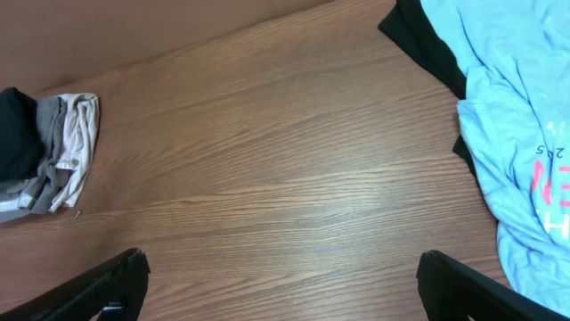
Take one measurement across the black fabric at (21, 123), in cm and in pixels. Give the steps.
Physical size ≈ 18.8 cm
Edge pixels: (21, 93), (21, 178)
Apparent size = 178 - 93 = 85 px
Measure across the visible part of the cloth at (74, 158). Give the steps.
Physical size ≈ 26.7 cm
Edge pixels: (70, 206), (80, 94)
Apparent size = √((80 - 70)² + (206 - 94)²) = 112 px
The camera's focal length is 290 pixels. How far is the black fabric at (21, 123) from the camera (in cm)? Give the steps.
Depth = focal length · physical size / apparent size = 290 · 18.8 / 85 = 64.1 cm
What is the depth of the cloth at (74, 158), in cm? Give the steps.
Depth = focal length · physical size / apparent size = 290 · 26.7 / 112 = 69.1 cm
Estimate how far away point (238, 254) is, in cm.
53.1
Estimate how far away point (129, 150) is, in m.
0.667
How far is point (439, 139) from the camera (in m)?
0.486
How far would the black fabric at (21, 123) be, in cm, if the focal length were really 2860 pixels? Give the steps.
Depth = focal length · physical size / apparent size = 2860 · 18.8 / 85 = 632.6 cm
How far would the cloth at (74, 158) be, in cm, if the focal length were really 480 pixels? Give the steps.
Depth = focal length · physical size / apparent size = 480 · 26.7 / 112 = 114.4 cm
